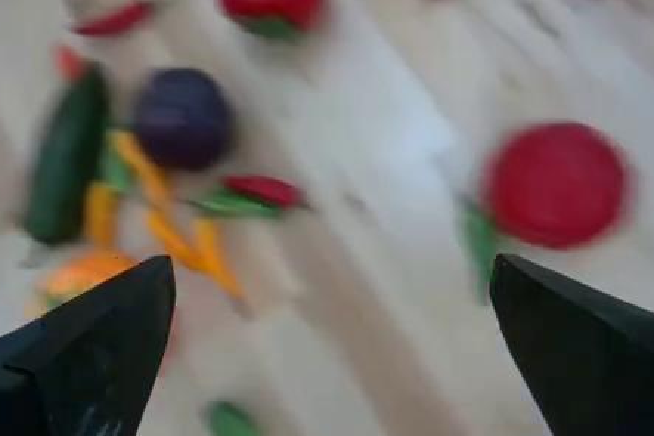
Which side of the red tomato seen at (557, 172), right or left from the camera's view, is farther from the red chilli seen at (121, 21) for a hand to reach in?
right
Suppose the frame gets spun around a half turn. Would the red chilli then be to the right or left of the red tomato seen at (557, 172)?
right
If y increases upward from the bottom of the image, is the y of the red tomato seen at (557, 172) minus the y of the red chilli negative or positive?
negative
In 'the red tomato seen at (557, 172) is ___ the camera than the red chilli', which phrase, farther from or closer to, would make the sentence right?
closer to
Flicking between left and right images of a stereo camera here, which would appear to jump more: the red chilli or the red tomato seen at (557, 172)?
the red tomato
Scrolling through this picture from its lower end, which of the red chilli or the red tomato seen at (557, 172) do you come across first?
the red tomato
